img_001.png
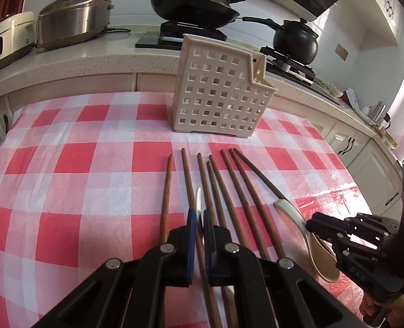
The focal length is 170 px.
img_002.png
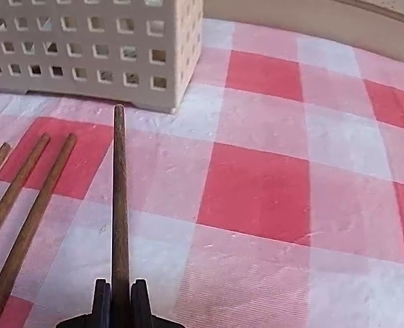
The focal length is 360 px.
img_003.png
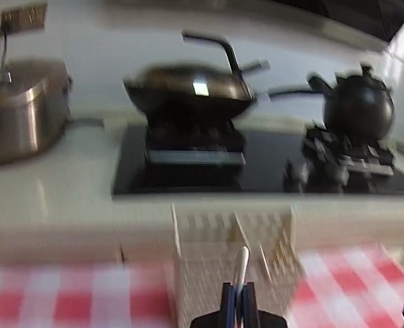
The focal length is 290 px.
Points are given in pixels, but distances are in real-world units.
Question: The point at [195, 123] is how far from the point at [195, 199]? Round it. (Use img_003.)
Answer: approximately 7 inches

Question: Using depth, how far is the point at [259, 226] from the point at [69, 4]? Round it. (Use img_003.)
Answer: approximately 34 inches

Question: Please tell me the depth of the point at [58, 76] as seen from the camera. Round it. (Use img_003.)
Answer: approximately 24 inches

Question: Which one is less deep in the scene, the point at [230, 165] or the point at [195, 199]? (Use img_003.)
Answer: the point at [195, 199]

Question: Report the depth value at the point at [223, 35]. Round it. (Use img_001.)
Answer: approximately 18 inches

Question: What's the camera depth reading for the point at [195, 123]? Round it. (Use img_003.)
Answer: approximately 23 inches

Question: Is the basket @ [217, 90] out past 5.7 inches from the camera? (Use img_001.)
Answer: yep

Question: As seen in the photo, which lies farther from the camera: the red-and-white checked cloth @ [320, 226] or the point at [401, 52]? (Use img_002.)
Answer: the point at [401, 52]

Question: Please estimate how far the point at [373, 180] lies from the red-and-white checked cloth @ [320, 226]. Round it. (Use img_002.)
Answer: approximately 2 inches

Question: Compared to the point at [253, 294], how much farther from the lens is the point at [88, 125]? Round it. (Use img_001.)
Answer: approximately 8 inches

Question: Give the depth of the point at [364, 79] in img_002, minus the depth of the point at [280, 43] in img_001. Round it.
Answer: -11 inches

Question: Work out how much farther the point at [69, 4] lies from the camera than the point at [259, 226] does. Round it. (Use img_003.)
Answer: approximately 16 inches

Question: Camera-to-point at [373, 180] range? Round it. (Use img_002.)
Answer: approximately 8 inches

